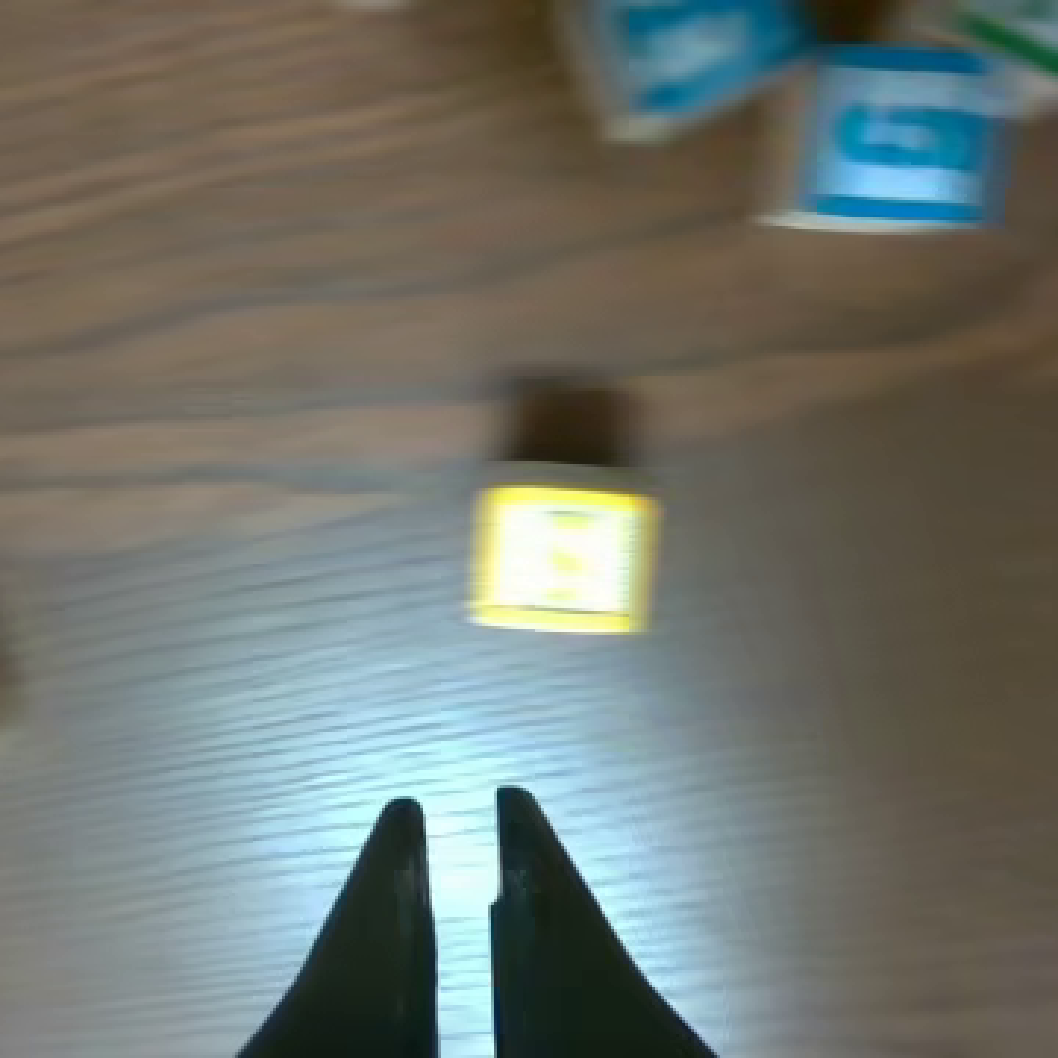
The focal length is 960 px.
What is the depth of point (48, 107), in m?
0.211
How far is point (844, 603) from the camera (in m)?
0.226
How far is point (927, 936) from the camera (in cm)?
24.5
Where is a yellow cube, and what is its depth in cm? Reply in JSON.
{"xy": [568, 539], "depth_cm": 19.5}
